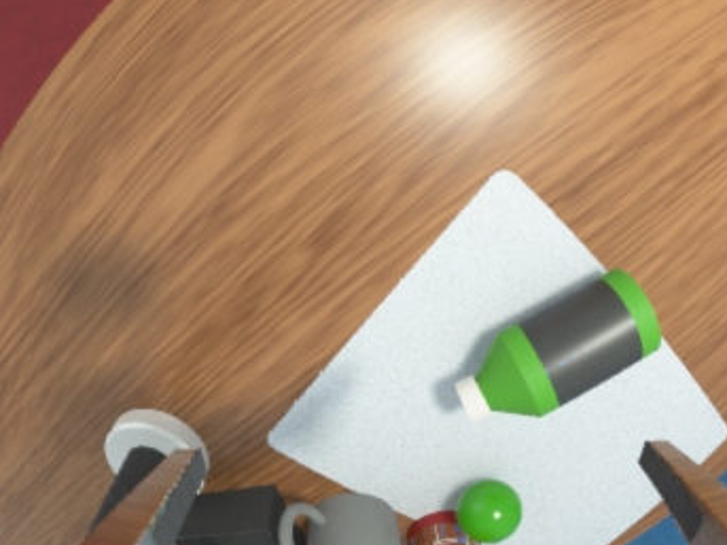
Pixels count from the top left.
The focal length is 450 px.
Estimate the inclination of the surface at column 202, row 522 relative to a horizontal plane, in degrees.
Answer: 90
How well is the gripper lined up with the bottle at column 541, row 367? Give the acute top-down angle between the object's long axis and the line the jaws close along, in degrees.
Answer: 29
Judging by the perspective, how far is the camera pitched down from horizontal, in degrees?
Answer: 71
